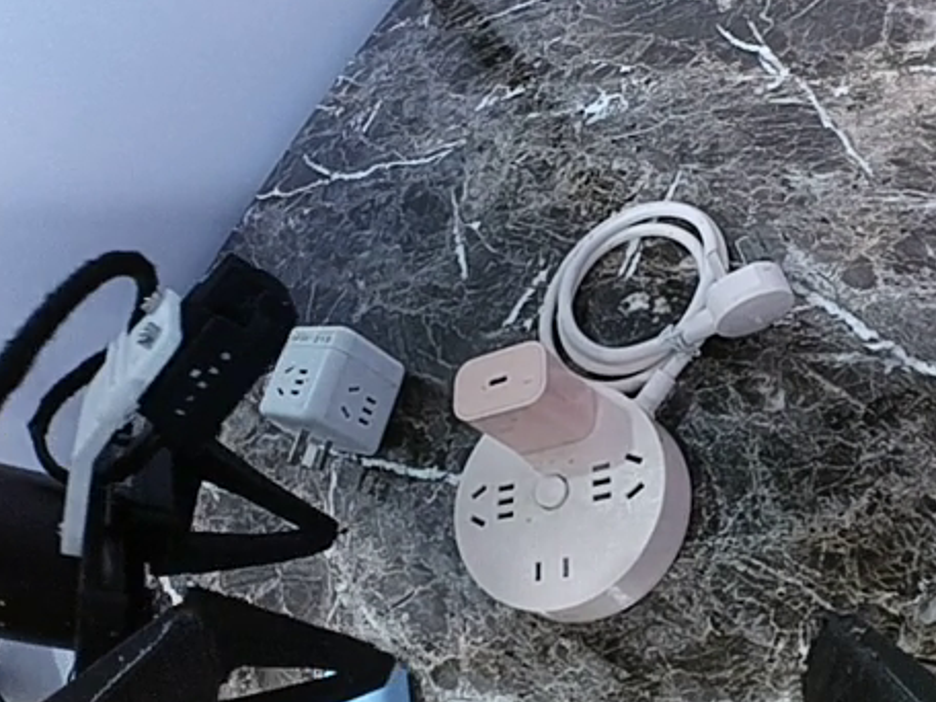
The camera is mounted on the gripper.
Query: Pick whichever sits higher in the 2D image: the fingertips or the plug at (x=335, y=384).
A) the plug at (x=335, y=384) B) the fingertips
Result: A
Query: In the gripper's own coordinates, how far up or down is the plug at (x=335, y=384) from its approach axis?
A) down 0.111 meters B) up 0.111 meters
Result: A
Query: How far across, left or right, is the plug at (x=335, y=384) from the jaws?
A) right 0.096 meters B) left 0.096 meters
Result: B
